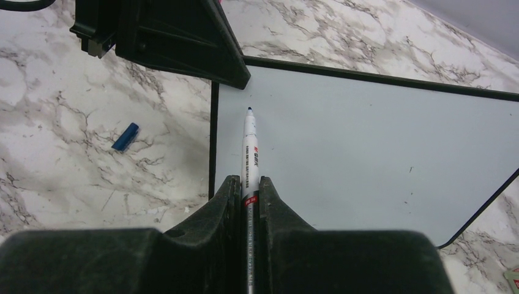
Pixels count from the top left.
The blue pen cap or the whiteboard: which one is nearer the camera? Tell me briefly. The whiteboard sits closer.
